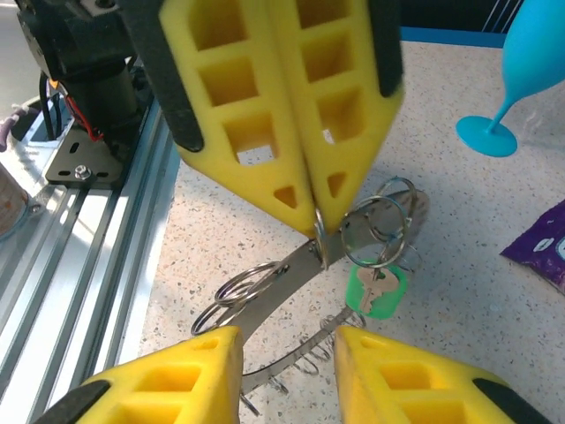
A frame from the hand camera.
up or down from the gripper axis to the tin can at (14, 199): down
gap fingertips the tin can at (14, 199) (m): 0.302
